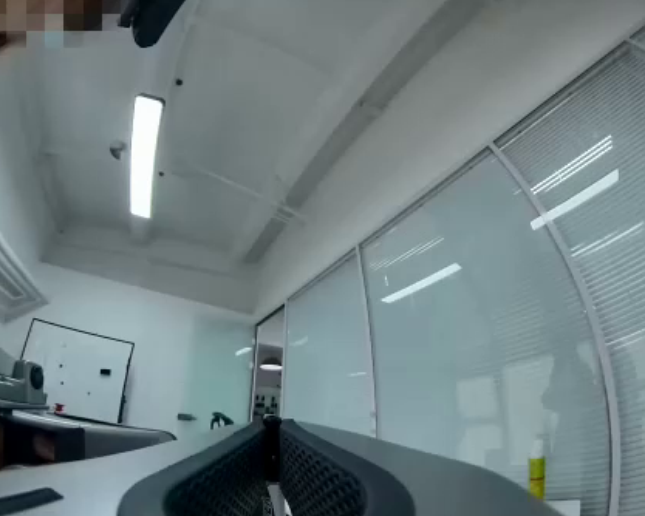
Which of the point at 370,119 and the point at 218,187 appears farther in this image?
the point at 218,187

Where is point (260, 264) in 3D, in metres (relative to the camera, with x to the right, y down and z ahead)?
(-0.954, 0.093, 3.550)

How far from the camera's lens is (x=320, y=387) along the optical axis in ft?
5.127

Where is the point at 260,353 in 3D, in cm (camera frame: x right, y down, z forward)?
(-79.9, 124.3, 281.4)

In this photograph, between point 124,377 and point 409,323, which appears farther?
point 124,377

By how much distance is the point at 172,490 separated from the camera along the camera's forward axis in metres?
0.040

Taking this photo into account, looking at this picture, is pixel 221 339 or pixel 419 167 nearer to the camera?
pixel 419 167

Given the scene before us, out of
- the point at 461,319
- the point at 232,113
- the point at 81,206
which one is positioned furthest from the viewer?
the point at 81,206

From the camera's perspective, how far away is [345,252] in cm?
189.9

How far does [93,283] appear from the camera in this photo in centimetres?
203.5

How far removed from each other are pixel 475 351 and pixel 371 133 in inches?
79.18

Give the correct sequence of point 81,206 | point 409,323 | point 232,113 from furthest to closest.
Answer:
point 81,206 → point 232,113 → point 409,323

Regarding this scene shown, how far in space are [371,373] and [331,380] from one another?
376 mm

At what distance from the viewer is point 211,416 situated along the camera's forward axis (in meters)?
2.054

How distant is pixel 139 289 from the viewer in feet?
7.735

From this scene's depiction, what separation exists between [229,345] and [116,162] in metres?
2.541

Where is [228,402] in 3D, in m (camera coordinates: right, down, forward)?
(-1.083, 1.685, 2.250)

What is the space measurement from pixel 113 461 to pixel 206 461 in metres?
0.036

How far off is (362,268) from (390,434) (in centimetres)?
109.7

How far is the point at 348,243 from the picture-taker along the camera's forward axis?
1.925 meters

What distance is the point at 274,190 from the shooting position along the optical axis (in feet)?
8.230

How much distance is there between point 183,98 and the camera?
1.706m

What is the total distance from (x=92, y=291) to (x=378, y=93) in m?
3.730
